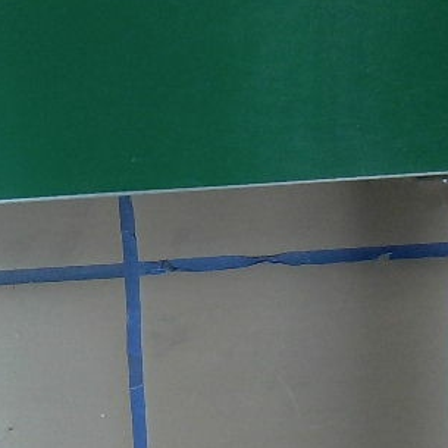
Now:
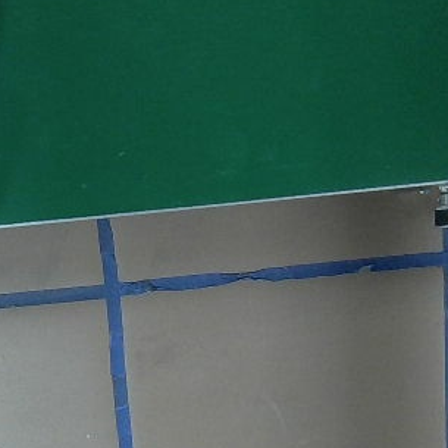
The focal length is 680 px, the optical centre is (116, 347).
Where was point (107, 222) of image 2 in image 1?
[129, 199]
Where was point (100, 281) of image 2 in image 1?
[120, 259]
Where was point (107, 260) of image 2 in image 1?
[128, 239]
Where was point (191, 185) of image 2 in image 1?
[220, 164]
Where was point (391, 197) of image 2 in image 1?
[413, 185]
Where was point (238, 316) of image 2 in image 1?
[256, 299]
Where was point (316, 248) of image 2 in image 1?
[337, 234]
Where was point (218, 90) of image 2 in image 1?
[250, 69]
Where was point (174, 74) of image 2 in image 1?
[206, 51]
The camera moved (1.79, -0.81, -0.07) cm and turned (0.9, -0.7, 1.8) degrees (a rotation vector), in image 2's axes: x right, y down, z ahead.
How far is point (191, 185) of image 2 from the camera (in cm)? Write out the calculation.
Same point in image 1: (220, 164)
Lens distortion: small
Without the rotation = (220, 164) rotated by (-0.9, 0.7, -1.8) degrees = (222, 172)
Shift in x = 222 - 191 = 31 px
Pixels from centre = 222 - 116 = 106 px
Depth = (focal length · move right - pixels from centre · move ahead) / shift = (680 · 1.79 - 106 · (-0.07)) / 31 = (1217.2 - (-7.42)) / 31 = 1224.62 / 31 = 39.5 cm
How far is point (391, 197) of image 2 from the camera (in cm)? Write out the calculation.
Same point in image 1: (413, 185)
Lens distortion: small
Without the rotation = (413, 185) rotated by (-0.9, 0.7, -1.8) degrees = (417, 186)
Shift in x = 417 - 391 = 26 px
Pixels from centre = 417 - 116 = 301 px
Depth = (focal length · move right - pixels from centre · move ahead) / shift = (680 · 1.79 - 301 · (-0.07)) / 26 = (1217.2 - (-21.07)) / 26 = 1238.27 / 26 = 47.6 cm
